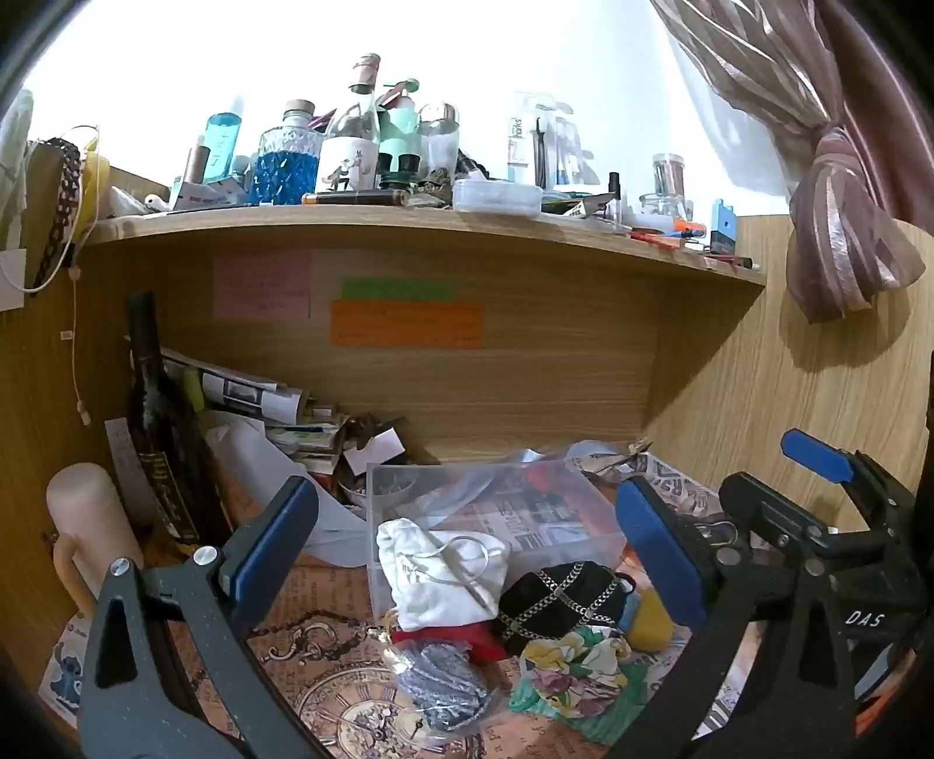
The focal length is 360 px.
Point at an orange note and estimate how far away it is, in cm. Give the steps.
Position in the image: (358, 322)
Edges: (331, 323), (483, 325)
Size in the image = sqrt((483 - 331)**2 + (325 - 323)**2) = 152 px
Actual size ~ 20.6 cm
Depth = focal length * actual size / size in the image = 360 * 20.6 / 152 = 48.8 cm
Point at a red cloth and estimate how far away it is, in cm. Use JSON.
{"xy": [484, 647], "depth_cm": 21.2}
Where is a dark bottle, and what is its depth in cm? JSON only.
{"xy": [173, 452], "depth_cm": 22.9}
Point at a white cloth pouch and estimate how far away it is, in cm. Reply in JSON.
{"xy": [445, 578], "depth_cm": 20.1}
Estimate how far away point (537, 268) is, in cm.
48.8
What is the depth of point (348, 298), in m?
0.443
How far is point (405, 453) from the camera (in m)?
0.518
